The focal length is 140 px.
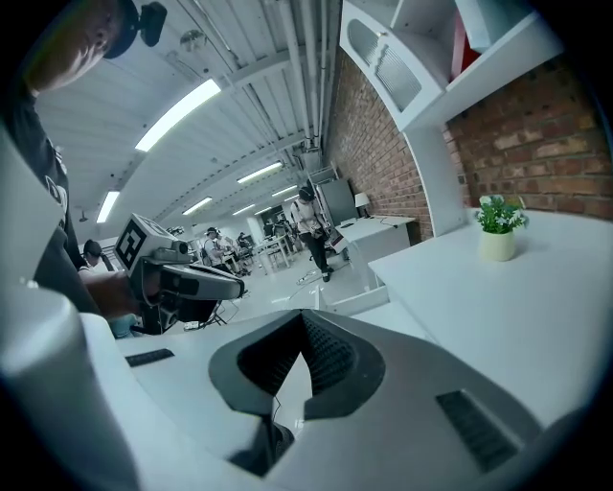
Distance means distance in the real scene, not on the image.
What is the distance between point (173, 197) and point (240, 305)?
11.253 ft

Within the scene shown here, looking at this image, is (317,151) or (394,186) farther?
(317,151)

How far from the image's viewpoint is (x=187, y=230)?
163.87 inches

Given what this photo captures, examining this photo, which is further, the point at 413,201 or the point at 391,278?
the point at 413,201

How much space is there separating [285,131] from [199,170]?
2092 mm

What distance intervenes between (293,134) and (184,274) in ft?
11.745

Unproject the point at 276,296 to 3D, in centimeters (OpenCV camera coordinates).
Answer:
(-44.8, 93.8, 232.2)

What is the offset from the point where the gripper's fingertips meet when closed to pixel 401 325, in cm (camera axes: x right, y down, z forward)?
(37.0, 25.8, 32.0)

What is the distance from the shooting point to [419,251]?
508mm

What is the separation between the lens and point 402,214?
4.108 feet

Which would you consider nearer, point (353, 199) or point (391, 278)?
point (391, 278)

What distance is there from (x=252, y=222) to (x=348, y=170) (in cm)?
290.0

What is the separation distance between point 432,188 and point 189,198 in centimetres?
474.3

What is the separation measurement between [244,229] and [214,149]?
246.8 cm

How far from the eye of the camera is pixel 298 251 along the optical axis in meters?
4.450

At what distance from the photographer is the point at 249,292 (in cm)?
285.2

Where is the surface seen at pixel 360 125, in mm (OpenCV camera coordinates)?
(633, -1271, 1276)

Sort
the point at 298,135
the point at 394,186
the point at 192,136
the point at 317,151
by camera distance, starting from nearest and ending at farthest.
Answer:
the point at 394,186
the point at 192,136
the point at 298,135
the point at 317,151

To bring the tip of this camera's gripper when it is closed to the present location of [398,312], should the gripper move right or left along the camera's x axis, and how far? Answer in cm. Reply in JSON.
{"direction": "right", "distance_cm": 39.3}

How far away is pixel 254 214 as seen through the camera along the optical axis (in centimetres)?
416.1

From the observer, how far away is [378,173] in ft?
4.615

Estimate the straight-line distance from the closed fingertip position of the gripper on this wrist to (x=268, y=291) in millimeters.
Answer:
2763

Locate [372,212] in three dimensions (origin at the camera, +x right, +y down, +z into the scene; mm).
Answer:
(1038, -429, 2029)

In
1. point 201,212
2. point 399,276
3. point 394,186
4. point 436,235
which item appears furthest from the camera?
point 201,212

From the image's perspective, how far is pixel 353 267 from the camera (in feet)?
6.866

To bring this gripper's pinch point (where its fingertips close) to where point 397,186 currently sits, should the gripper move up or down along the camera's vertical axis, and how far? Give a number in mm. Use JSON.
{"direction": "up", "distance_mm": 566}

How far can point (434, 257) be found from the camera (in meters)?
0.418
